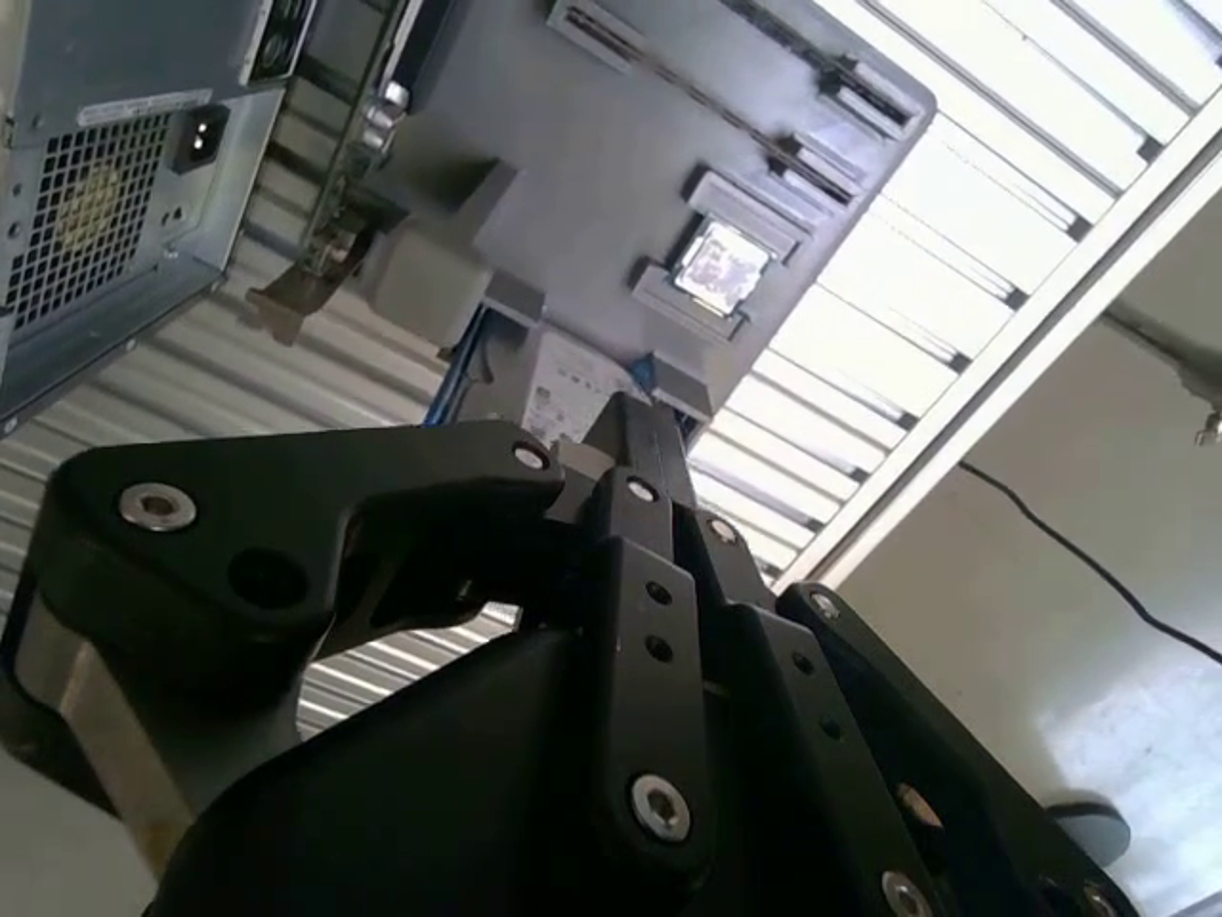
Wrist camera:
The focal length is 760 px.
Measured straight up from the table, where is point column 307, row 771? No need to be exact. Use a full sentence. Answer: Point column 307, row 771 is 32 cm above the table.
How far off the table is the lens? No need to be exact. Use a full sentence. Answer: The lens's height over the table is 35 cm.
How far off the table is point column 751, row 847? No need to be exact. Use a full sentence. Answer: Measured up from the table, point column 751, row 847 is at 31 cm.
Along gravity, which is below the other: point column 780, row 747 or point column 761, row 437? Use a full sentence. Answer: The one that's lower is point column 761, row 437.
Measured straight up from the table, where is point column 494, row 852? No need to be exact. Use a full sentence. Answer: Measured up from the table, point column 494, row 852 is at 32 cm.
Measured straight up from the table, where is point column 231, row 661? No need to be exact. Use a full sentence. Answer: Measured up from the table, point column 231, row 661 is at 31 cm.
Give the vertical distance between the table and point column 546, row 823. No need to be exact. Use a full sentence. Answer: Measured up from the table, point column 546, row 823 is at 32 cm.
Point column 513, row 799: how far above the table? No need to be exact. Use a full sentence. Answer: Measured up from the table, point column 513, row 799 is at 31 cm.
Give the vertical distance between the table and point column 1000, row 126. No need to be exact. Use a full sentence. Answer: Point column 1000, row 126 is 0 cm above the table.
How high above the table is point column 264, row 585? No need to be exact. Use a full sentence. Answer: Point column 264, row 585 is 30 cm above the table.
